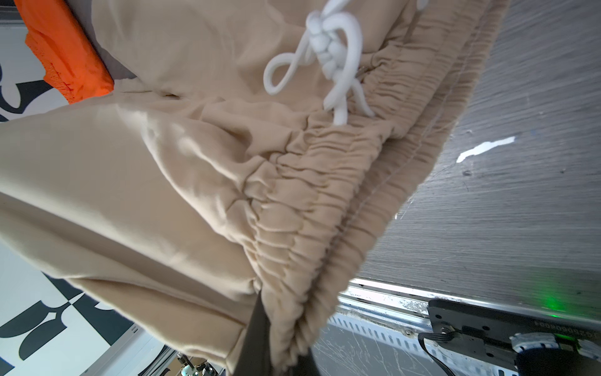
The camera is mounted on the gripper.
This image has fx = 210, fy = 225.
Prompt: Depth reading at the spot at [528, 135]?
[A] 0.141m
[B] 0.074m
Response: A

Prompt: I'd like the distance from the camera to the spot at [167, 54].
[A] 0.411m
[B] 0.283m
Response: B

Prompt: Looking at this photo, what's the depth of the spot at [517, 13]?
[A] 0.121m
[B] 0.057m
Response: A

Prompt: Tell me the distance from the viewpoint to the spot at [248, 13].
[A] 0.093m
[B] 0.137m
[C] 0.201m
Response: C

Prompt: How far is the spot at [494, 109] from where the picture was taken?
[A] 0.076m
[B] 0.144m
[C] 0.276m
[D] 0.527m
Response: B

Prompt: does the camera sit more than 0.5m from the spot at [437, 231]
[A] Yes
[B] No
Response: B

